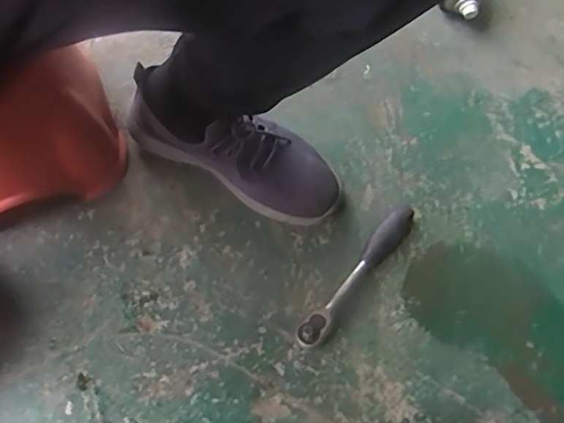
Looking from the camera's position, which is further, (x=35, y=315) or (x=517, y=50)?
(x=517, y=50)

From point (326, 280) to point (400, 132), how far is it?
0.677 ft

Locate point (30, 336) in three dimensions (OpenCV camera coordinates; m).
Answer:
(-0.277, 0.137, 0.581)

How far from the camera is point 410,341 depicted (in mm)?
590

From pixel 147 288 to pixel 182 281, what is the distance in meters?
0.04

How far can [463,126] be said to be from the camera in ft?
2.21

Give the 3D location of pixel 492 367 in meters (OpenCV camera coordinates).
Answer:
(0.216, 0.161, 0.581)

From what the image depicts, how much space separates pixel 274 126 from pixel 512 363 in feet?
1.17

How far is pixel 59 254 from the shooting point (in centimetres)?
61.3

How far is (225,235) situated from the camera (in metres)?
0.63

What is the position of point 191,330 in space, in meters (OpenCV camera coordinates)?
(-0.098, 0.129, 0.584)

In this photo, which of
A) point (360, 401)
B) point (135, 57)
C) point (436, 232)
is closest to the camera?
point (360, 401)

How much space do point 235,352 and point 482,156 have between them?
36.7 centimetres

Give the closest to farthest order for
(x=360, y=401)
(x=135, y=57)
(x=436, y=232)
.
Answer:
(x=360, y=401) < (x=436, y=232) < (x=135, y=57)

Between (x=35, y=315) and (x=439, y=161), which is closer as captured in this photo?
(x=35, y=315)

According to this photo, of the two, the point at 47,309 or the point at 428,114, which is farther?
the point at 428,114

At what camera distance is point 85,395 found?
0.56 meters

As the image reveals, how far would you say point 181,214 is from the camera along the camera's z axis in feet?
2.06

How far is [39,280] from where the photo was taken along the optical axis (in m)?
0.60

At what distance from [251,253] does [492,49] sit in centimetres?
42.0

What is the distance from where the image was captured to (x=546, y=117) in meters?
0.68

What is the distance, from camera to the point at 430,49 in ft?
2.35

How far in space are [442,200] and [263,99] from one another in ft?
0.98
